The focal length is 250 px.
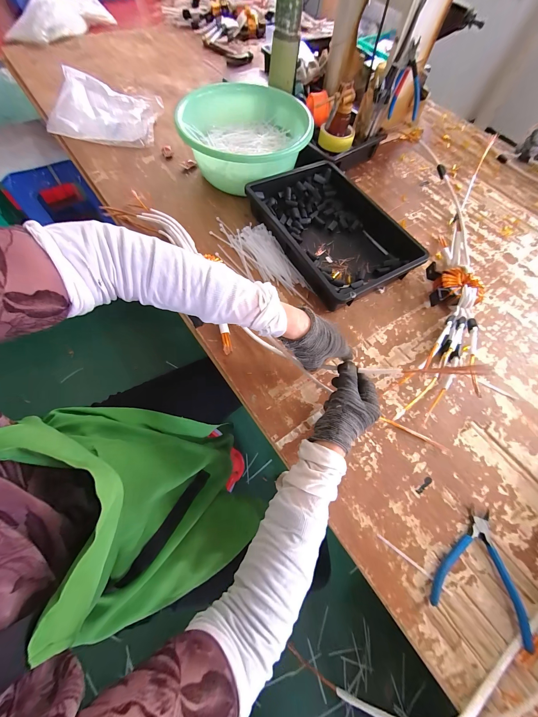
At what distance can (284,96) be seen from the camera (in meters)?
0.621

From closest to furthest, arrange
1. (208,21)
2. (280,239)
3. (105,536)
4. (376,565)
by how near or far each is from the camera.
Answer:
(105,536) → (376,565) → (280,239) → (208,21)

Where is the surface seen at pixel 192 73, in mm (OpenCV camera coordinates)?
(-266, -996, 862)

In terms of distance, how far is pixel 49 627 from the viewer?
0.615 feet

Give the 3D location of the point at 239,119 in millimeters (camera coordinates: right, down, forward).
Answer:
(-78, -639, 661)

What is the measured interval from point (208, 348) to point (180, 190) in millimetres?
455

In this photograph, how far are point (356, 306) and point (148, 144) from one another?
71.5 centimetres

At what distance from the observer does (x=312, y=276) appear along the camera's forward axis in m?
0.502

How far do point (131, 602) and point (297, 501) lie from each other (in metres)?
0.331

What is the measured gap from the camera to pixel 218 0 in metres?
0.947

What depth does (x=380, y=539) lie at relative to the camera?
1.152 ft

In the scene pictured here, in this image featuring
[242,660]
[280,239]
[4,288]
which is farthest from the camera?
[280,239]

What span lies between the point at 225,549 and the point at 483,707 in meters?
0.374

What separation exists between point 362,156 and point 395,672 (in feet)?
5.372

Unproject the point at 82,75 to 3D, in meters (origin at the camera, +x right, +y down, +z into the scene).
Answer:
(-0.479, -0.727, 0.635)

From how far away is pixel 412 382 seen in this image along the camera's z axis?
454 millimetres

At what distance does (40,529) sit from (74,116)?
3.081 ft

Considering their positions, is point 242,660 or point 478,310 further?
point 478,310

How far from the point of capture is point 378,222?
0.579 m

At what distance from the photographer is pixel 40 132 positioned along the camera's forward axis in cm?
94.4

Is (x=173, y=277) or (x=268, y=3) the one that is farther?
(x=268, y=3)

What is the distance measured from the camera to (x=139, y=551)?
39.4 centimetres
